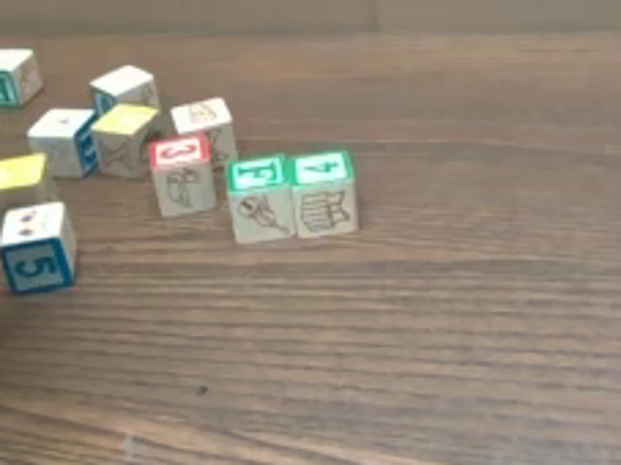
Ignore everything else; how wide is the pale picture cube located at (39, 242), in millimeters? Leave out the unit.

34

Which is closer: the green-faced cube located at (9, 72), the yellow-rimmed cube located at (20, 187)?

yellow-rimmed cube

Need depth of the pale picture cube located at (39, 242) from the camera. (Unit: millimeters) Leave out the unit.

415

